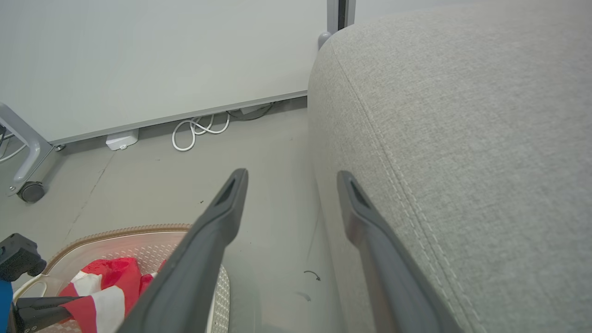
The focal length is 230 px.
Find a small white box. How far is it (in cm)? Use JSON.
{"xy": [121, 140], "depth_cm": 74.5}
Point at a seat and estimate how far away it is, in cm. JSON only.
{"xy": [463, 138], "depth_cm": 14.9}
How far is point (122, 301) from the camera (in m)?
0.297
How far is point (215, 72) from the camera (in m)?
0.633
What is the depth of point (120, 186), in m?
0.641
